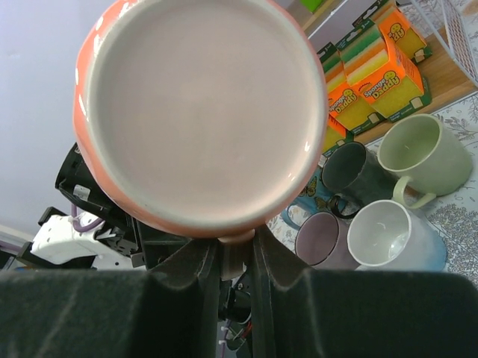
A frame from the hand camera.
> Would a 2 inches slot accommodate the pale green mug near (419, 151) widthwise? (Y/N)
N
> Say the depth of the pale green mug near (419, 151). Give it in inches. Leave out the unit.
16.4
> Can you measure the white mug near (389, 238) to the pale green mug near (419, 151), in inches? Leave out the unit.
5.2
